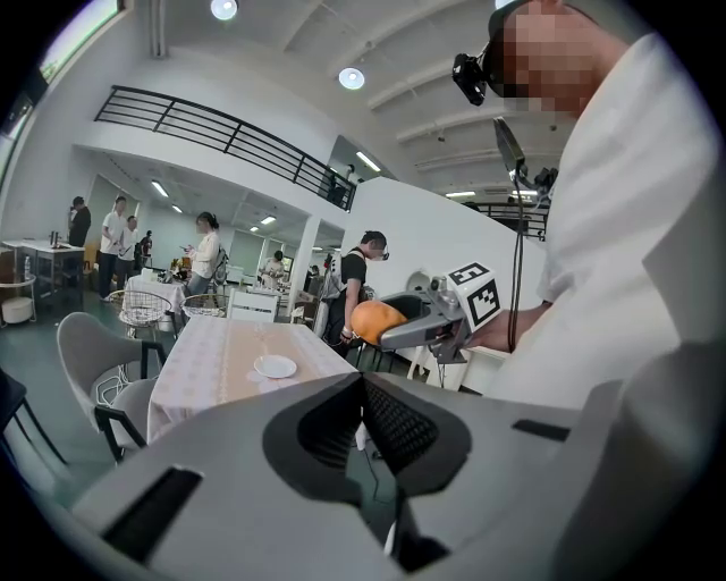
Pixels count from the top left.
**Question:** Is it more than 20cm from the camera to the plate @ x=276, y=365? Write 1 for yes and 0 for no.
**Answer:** 1

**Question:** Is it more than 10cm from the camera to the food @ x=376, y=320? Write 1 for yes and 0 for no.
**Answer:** 1

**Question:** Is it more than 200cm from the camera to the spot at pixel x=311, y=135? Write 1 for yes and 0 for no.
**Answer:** 1

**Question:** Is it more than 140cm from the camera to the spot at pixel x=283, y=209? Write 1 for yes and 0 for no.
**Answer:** 1

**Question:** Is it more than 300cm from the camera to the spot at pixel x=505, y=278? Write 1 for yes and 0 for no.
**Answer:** 0

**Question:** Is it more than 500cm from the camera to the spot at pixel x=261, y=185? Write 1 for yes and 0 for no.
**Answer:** 0

